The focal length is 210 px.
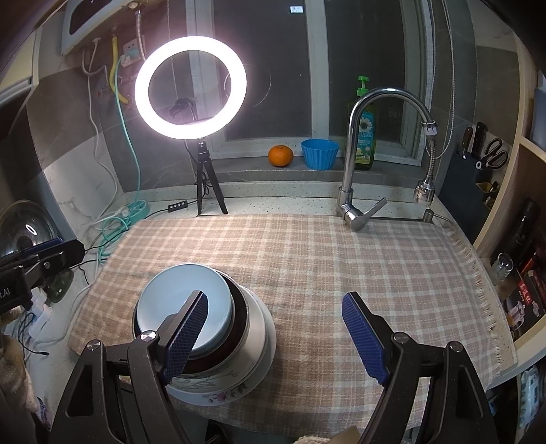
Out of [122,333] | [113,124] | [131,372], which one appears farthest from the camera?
[113,124]

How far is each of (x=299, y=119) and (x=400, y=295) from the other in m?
0.575

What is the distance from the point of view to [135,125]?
19.77 inches

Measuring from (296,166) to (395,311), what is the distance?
47.2 cm

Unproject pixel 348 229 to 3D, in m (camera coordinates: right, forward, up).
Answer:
(0.168, 0.455, 0.018)

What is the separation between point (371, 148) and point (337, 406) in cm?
60.1

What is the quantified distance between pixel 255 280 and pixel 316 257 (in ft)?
0.410

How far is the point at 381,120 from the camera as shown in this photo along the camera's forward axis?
0.587 meters

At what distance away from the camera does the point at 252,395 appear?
0.222 metres

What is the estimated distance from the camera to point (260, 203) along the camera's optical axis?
2.010ft

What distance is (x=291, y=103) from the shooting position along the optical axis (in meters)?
0.563

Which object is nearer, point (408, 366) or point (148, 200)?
point (408, 366)

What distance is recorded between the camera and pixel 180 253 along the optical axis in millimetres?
424

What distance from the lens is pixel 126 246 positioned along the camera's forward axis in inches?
17.81

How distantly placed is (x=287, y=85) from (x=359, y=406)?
765 mm

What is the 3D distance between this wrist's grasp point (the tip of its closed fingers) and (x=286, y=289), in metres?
0.226

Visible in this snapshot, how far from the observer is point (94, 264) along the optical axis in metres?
0.451

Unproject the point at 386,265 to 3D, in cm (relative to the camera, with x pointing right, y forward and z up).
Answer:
(22.0, 37.0, -5.5)

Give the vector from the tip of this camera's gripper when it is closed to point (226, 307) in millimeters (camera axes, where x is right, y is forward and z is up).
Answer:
(-48, 67, -32)

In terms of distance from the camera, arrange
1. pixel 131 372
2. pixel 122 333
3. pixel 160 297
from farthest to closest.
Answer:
pixel 122 333, pixel 160 297, pixel 131 372

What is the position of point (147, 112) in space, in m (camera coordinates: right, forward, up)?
(-0.292, 0.358, 0.288)

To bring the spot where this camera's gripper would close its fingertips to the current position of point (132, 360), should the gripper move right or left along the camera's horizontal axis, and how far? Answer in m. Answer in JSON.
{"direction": "left", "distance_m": 0.054}

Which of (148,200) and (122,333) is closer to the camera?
(122,333)

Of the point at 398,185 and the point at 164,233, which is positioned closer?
the point at 164,233

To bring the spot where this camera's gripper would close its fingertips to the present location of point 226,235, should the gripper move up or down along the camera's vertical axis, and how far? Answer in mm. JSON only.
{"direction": "up", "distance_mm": 42}

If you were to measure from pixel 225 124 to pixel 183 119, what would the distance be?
10.5 cm

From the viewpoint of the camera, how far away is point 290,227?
471 millimetres
